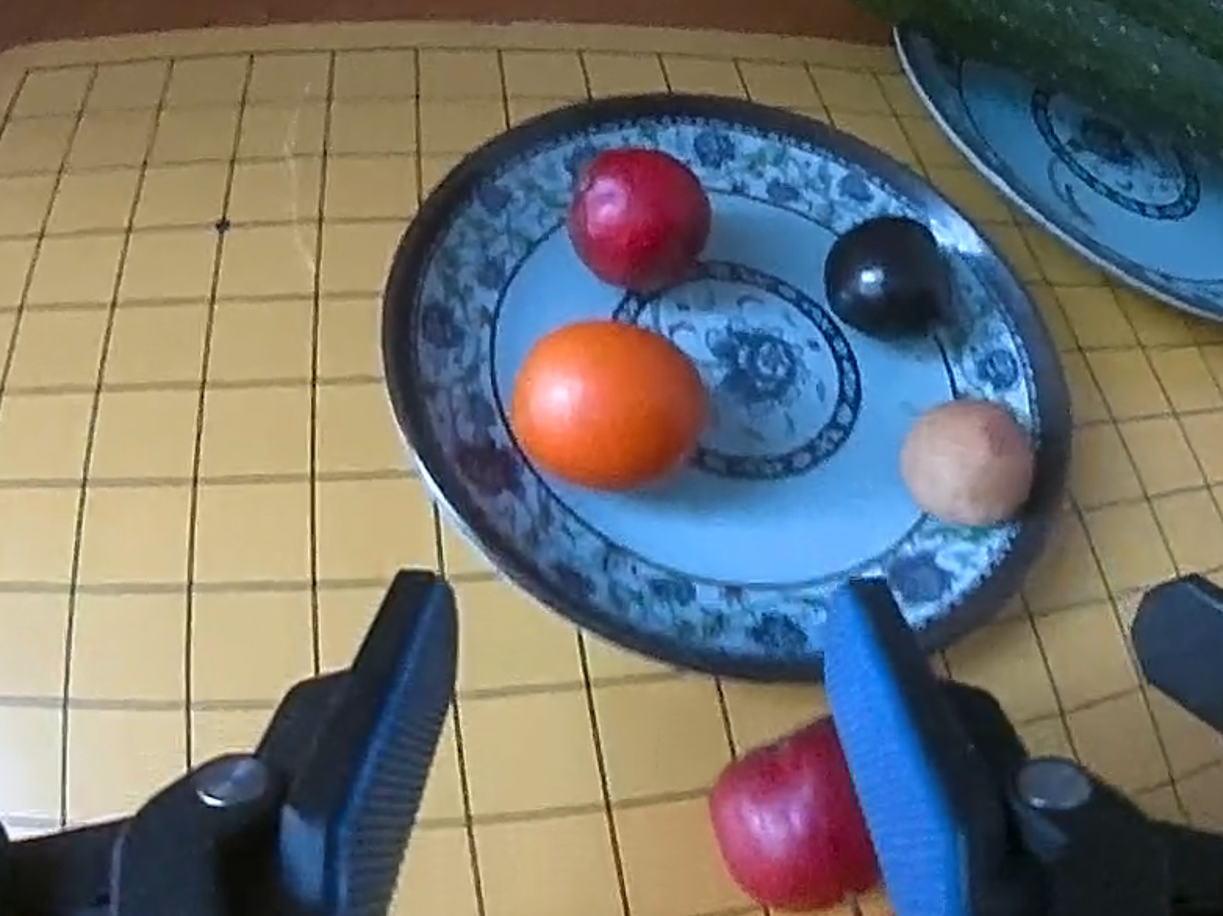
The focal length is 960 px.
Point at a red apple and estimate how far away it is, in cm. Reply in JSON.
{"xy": [782, 812], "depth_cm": 12.8}
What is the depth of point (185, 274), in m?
0.198
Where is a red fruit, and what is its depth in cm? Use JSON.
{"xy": [635, 205], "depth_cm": 19.2}
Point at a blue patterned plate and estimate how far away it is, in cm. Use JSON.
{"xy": [713, 571], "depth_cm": 17.4}
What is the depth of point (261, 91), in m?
0.237
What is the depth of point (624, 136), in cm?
23.3
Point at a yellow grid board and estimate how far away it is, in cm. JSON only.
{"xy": [113, 494], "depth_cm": 16.4}
